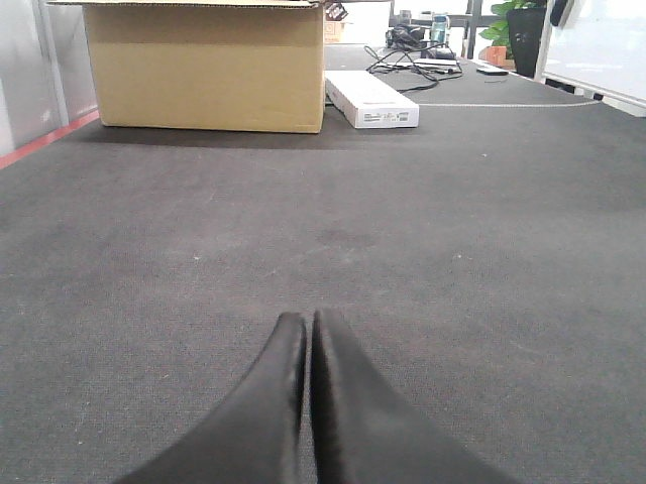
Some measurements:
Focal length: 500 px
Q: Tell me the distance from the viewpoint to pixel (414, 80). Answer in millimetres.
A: 1671 millimetres
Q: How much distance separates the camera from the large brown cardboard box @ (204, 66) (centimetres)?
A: 95.9 centimetres
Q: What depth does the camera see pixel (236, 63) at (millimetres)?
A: 954 millimetres
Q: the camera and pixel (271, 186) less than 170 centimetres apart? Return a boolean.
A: True
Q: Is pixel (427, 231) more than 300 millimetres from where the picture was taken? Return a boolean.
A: True
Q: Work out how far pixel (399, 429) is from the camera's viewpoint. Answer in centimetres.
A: 7.1 centimetres
